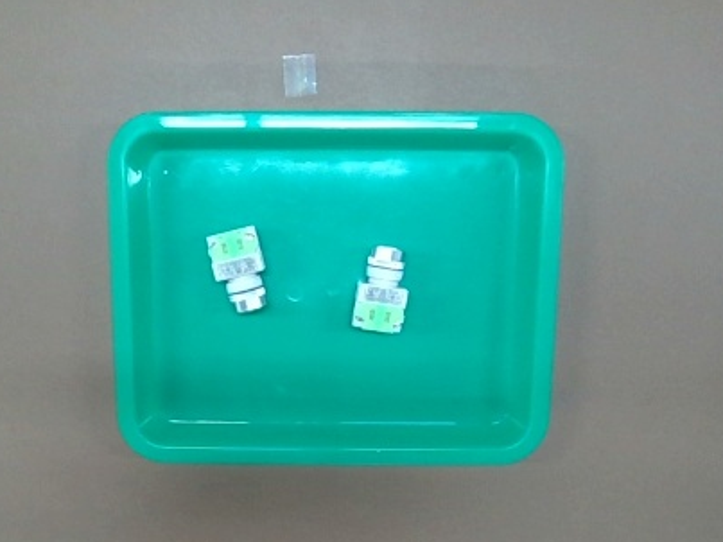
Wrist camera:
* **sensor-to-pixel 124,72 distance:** 51.9 centimetres
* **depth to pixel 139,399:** 51.8 centimetres
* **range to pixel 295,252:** 54.0 centimetres
